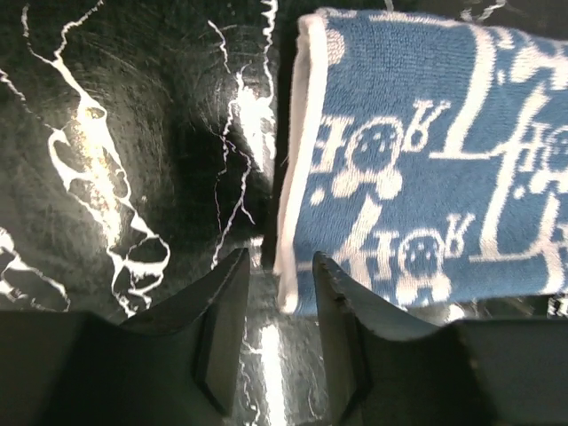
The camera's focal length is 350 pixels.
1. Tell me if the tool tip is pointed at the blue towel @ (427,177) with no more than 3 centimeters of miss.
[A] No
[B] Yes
A
